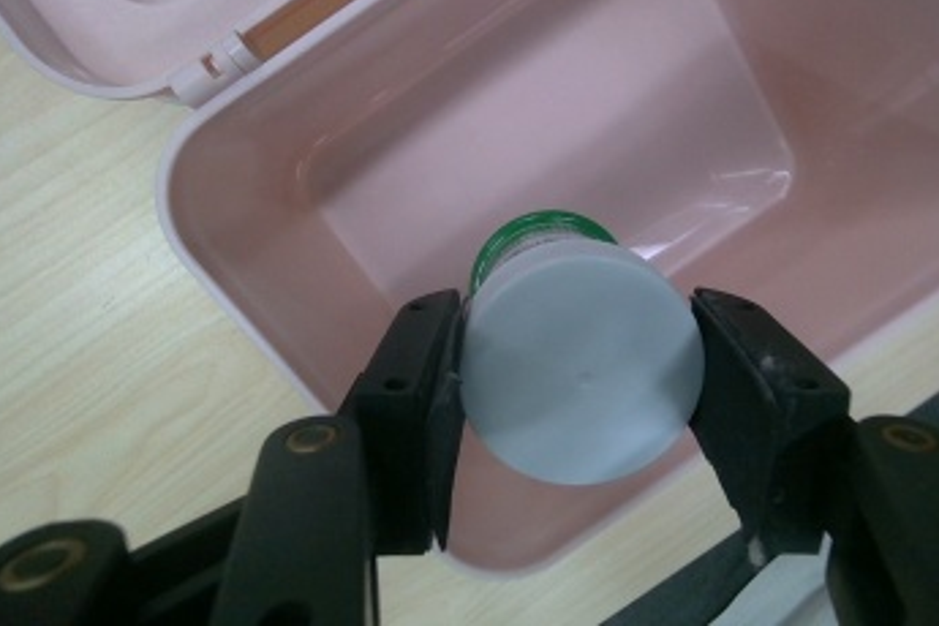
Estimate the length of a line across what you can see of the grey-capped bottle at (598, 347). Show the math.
Real span ~ 3.8 cm
Edges: (464, 347), (703, 347)
Span in the image = 703 - 464 = 239 px
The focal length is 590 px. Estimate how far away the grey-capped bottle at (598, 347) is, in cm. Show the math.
Depth = focal length * real span / span in the image = 590 * 3.8 / 239 = 9.4 cm
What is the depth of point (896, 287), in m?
0.19
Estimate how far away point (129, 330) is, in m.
0.27
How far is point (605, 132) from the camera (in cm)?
27.5
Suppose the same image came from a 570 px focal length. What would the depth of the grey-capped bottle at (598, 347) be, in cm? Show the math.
Depth = focal length * real span / span in the image = 570 * 3.8 / 239 = 9.1 cm
